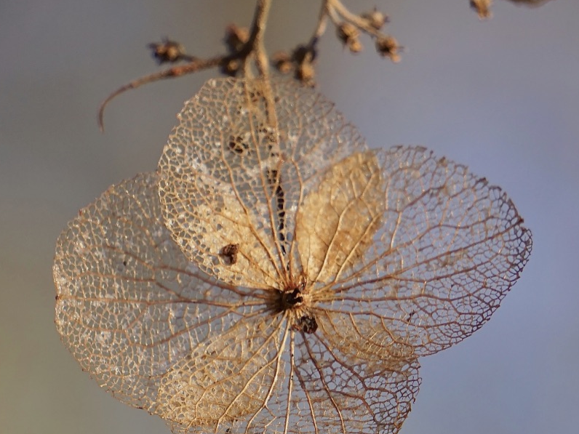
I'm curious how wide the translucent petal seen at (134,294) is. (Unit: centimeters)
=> 1.6cm
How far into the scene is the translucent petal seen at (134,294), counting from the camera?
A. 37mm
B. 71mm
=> B
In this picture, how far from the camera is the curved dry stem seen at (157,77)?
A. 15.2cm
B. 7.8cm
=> B
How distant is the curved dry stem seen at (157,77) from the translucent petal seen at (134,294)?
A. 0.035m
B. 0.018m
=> B
